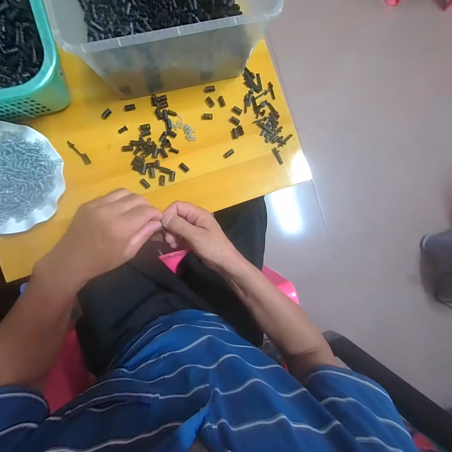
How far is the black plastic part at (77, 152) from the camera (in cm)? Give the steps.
Edges: (67, 140), (90, 164)
Real span ≈ 6.0 cm
Apparent span = √((90 - 67)² + (164 - 140)²) = 33 px
Focal length ≈ 210 px
Distance from the camera = focal length · real span / apparent span = 210 · 6.0 / 33 = 38.2 cm
